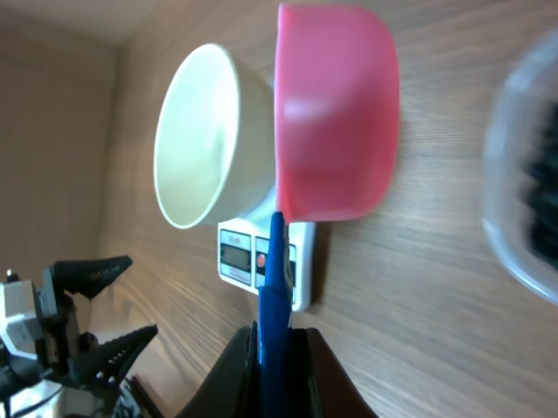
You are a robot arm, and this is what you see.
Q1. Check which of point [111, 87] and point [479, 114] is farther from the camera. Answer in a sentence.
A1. As for point [111, 87] and point [479, 114], the farther away is point [111, 87].

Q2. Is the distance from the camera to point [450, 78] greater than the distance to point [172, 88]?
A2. No.

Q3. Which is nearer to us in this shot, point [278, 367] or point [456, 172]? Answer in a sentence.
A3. Of point [278, 367] and point [456, 172], the shallower in depth is point [278, 367].

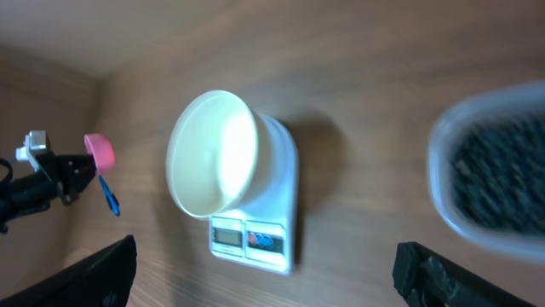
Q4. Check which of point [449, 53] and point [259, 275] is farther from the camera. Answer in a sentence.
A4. As for point [449, 53] and point [259, 275], the farther away is point [259, 275].

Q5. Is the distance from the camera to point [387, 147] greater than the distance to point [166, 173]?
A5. No.

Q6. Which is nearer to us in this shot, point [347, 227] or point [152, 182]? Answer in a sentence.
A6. Of point [347, 227] and point [152, 182], the shallower in depth is point [347, 227].

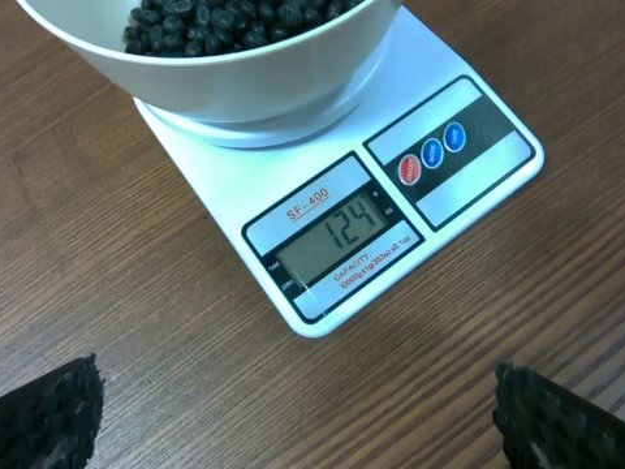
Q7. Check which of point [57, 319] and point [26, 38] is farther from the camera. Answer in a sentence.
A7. As for point [57, 319] and point [26, 38], the farther away is point [26, 38].

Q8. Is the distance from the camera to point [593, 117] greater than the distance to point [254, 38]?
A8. Yes.

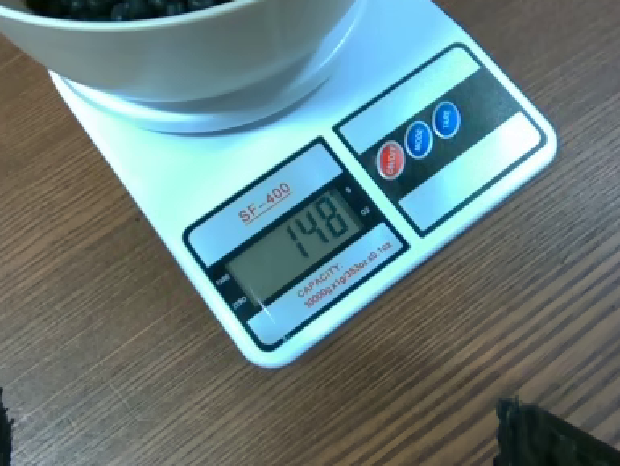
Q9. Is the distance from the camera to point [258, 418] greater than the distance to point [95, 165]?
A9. No.

